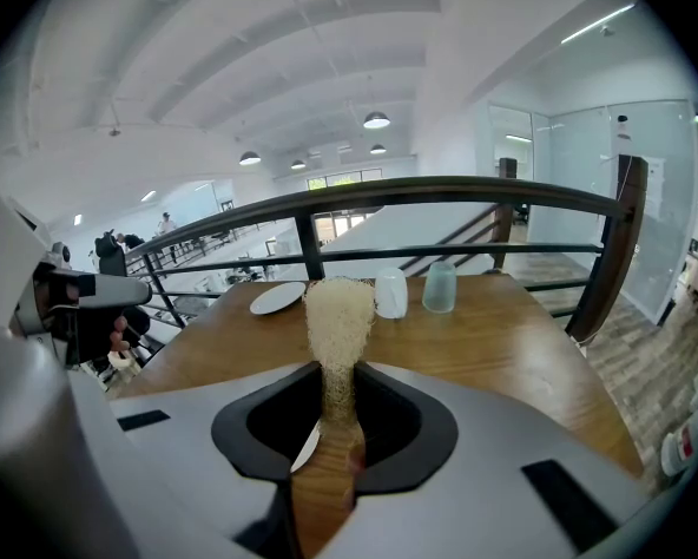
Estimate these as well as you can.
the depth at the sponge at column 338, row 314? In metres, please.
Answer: 0.106
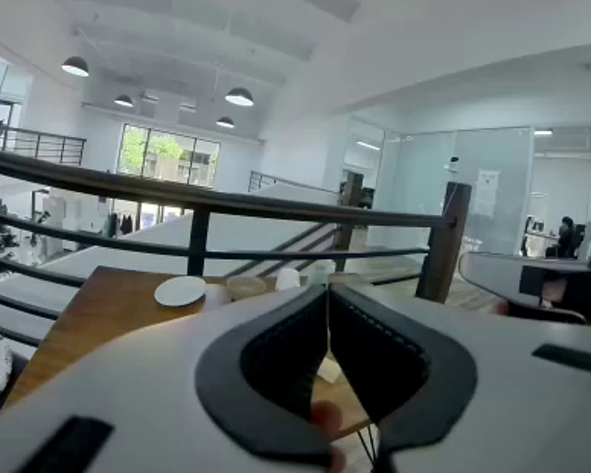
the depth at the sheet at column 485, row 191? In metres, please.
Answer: 2.847
